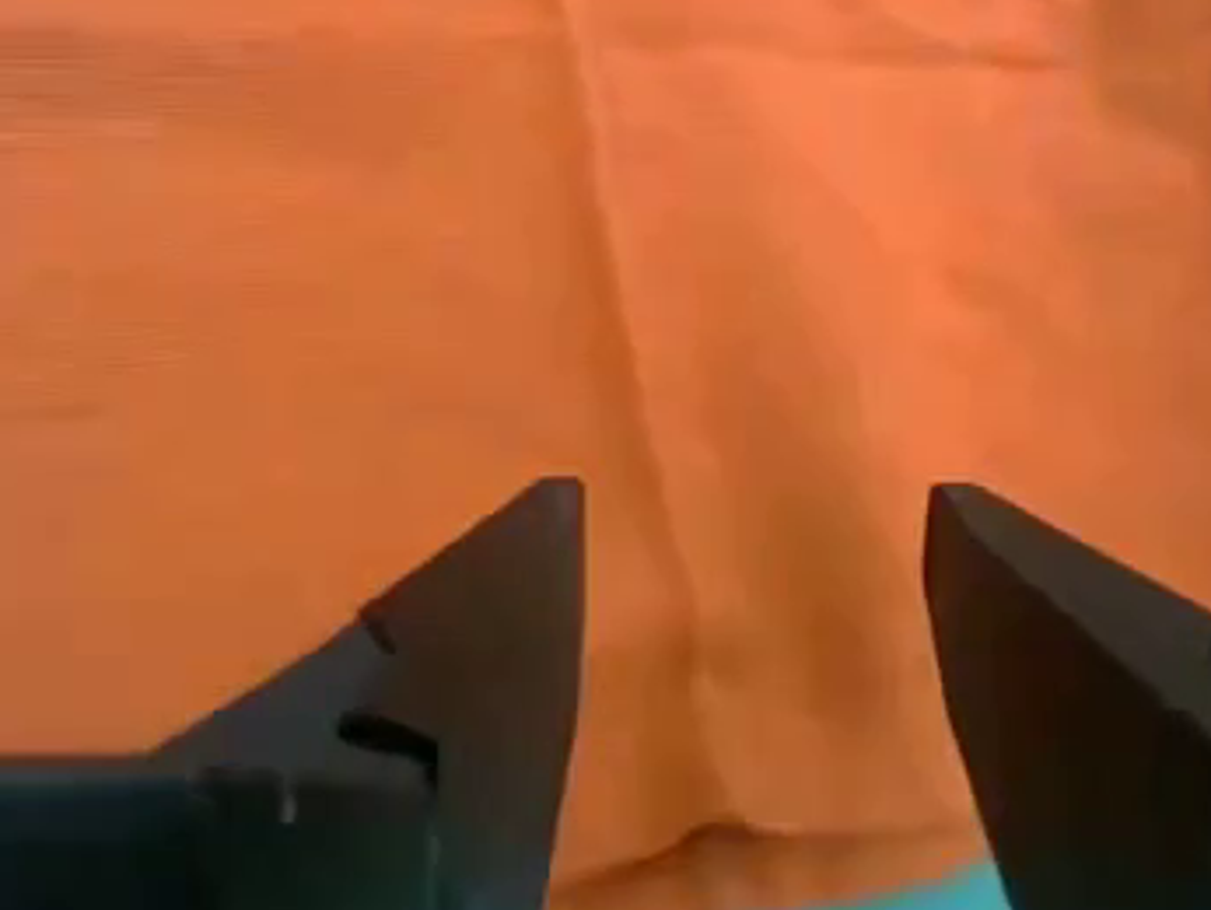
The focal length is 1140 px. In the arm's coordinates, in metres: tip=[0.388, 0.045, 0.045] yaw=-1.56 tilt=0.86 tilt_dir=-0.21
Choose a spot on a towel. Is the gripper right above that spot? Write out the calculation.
Towel: pixel (215, 159)
Going straight down, the gripper lands at: (667, 618)
Error right in the image ≈ -0.062 m
Error up in the image ≈ 0.056 m
Image right, in the arm's axes = (cos(yaw), sin(yaw)) = (cos(-1.56), sin(-1.56)) = (0.011, -1.000)
Image up, in the arm's axes = (-sin(yaw), cos(yaw)) = (1.000, 0.011)
Move = error right · image right + error up · image up = -0.062 · (0.011, -1.000) + 0.056 · (1.000, 0.011) = (0.055, 0.063) m
New position = tip + move = (0.388, 0.045) + (0.055, 0.063) = (0.443, 0.108) m
Distance to move = √(0.055² + 0.063²) = 0.084 m
Lined up (within 0.02 m)? 0.084 ≥ 0.02, so no
